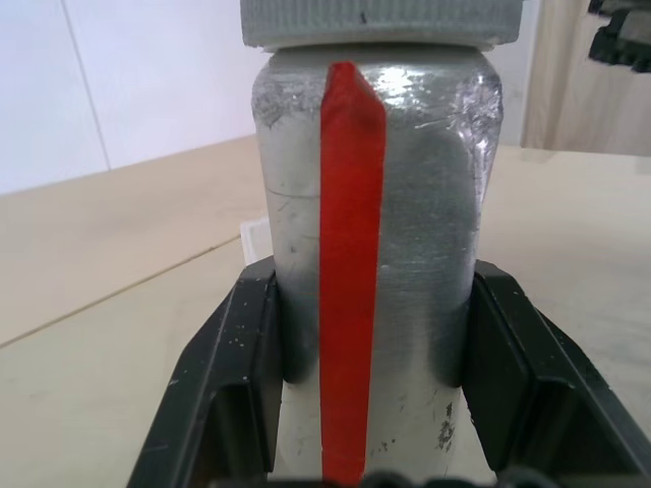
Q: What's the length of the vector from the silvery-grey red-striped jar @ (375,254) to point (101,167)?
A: 74.1 centimetres.
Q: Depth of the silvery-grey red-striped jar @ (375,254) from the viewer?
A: 6.5 centimetres.
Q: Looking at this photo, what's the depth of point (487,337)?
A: 7.3 centimetres.
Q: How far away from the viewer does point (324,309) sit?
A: 6.8 centimetres.
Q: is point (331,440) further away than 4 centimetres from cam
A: Yes.
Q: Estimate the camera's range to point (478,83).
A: 6.3 centimetres.
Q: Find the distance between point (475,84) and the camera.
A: 6.2 centimetres.
